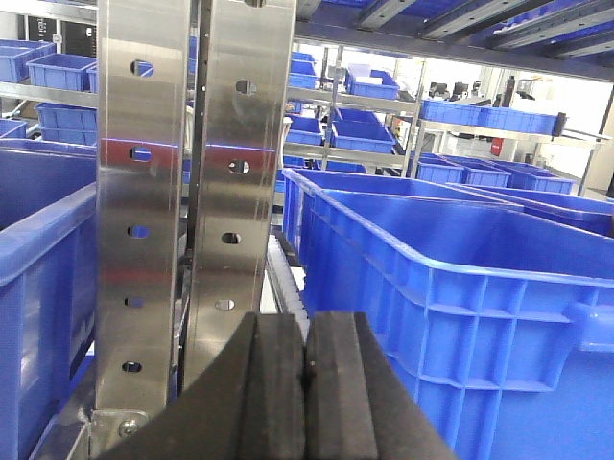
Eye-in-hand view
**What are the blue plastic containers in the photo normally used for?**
Storing and carrying items

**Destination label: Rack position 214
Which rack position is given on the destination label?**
The label gives rack position 214.

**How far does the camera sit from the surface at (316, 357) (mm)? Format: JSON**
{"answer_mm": 93}

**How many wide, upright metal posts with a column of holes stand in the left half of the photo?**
There are two wide metal posts with holes.

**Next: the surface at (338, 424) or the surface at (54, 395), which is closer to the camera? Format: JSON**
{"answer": "surface at (338, 424)"}

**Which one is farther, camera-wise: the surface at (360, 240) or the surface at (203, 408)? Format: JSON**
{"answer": "surface at (360, 240)"}

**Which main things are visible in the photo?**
Blue plastic bins, metal posts, metal racks, dark gripper fingers

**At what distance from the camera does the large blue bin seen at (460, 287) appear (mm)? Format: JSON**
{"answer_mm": 286}

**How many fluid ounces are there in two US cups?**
16 fluid ounces

